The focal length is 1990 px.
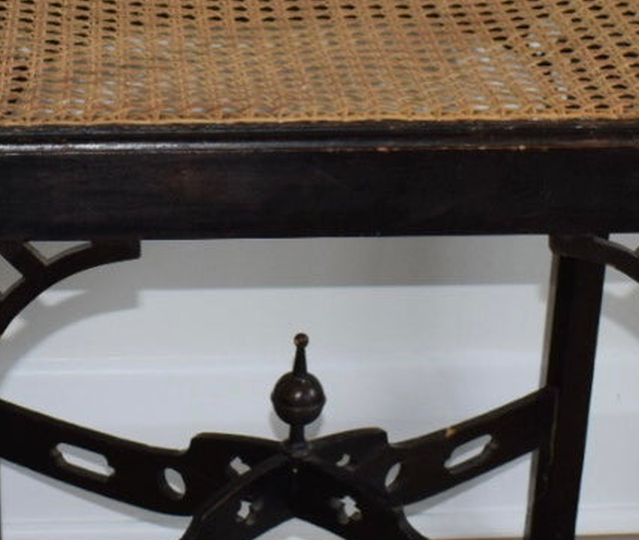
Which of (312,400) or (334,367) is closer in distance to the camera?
(312,400)

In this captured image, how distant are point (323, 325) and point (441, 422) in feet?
0.42

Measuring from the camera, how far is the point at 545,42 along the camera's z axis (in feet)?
3.83

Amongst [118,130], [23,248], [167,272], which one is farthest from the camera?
[167,272]

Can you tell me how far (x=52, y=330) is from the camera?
5.09 feet

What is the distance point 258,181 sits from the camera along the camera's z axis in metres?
1.04

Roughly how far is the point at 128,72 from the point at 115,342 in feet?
1.62

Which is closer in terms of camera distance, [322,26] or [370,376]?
[322,26]

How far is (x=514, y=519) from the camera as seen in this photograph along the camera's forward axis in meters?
1.64

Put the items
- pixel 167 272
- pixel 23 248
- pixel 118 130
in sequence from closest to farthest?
pixel 118 130
pixel 23 248
pixel 167 272

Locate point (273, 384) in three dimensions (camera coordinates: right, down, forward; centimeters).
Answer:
(-4, 9, 158)

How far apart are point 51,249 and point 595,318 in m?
0.42

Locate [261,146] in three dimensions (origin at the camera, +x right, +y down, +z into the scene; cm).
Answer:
(-3, -6, 104)

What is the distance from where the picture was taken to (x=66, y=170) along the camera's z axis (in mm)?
1031

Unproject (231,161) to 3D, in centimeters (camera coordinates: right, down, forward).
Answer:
(-5, -6, 104)

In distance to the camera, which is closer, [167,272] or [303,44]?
[303,44]

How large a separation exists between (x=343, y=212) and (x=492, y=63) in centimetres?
14

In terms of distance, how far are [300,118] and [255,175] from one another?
0.04 meters

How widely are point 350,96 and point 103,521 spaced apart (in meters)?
0.63

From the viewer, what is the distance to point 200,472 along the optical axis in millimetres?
1400

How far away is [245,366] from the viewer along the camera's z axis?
1.57m

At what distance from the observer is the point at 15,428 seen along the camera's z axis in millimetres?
1426

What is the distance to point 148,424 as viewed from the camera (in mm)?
1579
